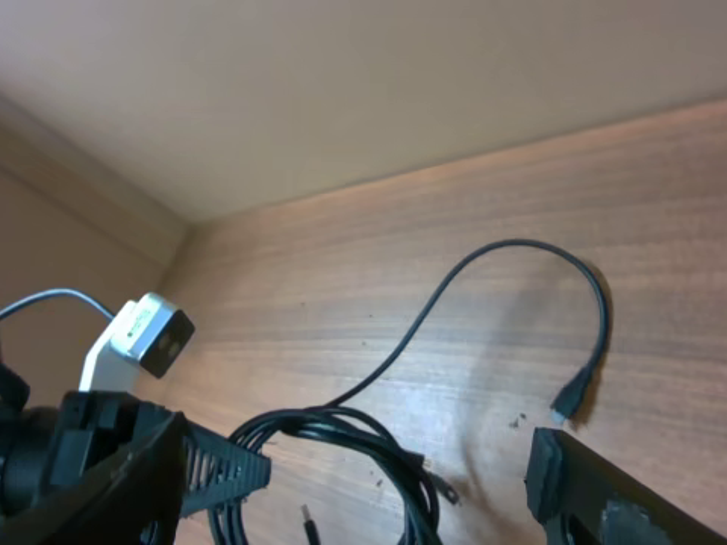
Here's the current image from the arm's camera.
<question>camera to the spot at pixel (618, 308) longer than camera to the spot at pixel (159, 138)?
A: Yes B: No</question>
<answer>B</answer>
<question>Estimate how far the spot at pixel (659, 70) lies from the spot at pixel (618, 308) in the physical scene.
A: 12.3 centimetres B: 20.5 centimetres C: 7.4 centimetres D: 4.4 centimetres</question>
<answer>B</answer>
<question>Looking at this photo, what's the depth of the spot at pixel (611, 436)?
A: 32.5 centimetres B: 17.3 centimetres</question>
<answer>A</answer>
<question>At what distance from the camera does the spot at pixel (573, 485) appear?
A: 2.6 centimetres B: 7.9 centimetres C: 4.5 centimetres D: 1.5 centimetres</question>
<answer>B</answer>
<question>Now determine: the spot at pixel (71, 97) or the spot at pixel (659, 70), which is farther from the camera?
A: the spot at pixel (659, 70) B: the spot at pixel (71, 97)</question>
<answer>B</answer>
<question>From this vantage point, how far off is the spot at pixel (673, 152)?
A: 22.8 centimetres B: 40.4 centimetres</question>
<answer>B</answer>
